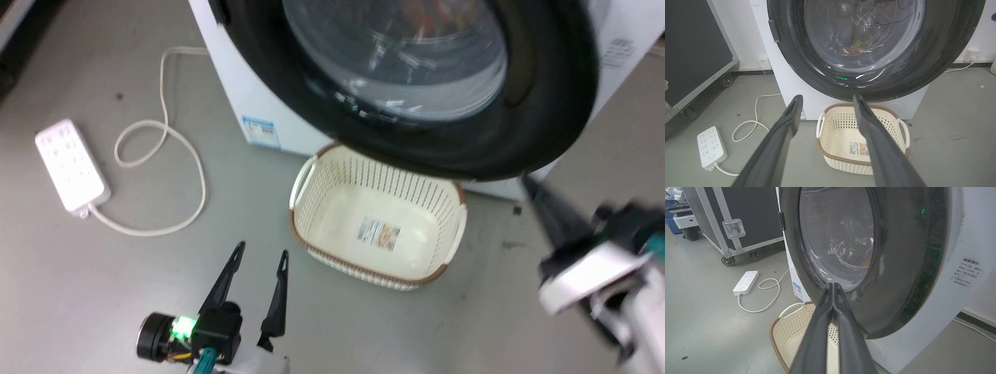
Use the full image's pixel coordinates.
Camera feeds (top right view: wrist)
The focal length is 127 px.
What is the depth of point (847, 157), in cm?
52.2
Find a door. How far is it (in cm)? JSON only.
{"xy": [944, 51], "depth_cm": 33.9}
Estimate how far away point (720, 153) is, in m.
0.552
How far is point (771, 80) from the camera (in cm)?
107.6
